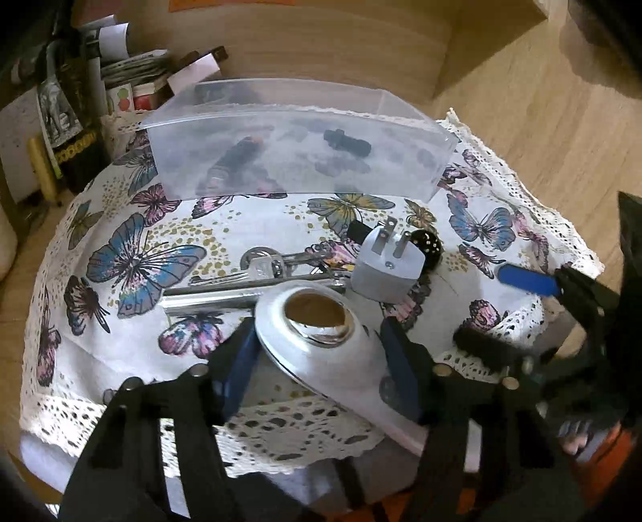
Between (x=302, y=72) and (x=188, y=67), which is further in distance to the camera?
(x=302, y=72)

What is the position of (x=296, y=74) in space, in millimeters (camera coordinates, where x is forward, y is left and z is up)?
(337, 43, 318)

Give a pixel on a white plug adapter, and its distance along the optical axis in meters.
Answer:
[387,267], 0.133 meters

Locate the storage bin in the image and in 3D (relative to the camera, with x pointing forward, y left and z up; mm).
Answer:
(298, 137), at (162, 16, 88)

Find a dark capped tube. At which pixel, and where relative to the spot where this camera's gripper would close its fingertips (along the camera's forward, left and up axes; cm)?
(232, 162), offset (3.7, 6.6, 10.8)

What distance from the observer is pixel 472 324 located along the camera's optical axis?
0.478 ft

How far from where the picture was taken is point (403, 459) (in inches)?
3.44

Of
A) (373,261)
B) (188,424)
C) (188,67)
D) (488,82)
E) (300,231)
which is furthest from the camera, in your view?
(488,82)

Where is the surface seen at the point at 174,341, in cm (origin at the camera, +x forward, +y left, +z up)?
(11.2, 8.0, -4.4)

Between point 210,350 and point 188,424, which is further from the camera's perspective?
point 210,350

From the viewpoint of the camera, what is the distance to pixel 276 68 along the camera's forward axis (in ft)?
1.045

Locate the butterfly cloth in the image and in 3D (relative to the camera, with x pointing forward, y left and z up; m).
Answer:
(133, 257), at (0.138, 0.134, 0.002)

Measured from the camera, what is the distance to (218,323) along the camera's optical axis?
0.124m

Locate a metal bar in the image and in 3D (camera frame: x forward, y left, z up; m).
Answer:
[225, 299], at (0.125, 0.051, -0.022)

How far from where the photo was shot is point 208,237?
16.1 cm

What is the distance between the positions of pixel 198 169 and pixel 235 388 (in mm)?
159

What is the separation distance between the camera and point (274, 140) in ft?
0.526

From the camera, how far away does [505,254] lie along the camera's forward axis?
0.623 feet

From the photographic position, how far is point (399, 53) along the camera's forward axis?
0.331 meters

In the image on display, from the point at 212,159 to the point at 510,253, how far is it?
272mm

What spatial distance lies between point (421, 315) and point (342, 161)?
0.427 feet

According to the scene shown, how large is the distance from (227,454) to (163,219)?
169 millimetres
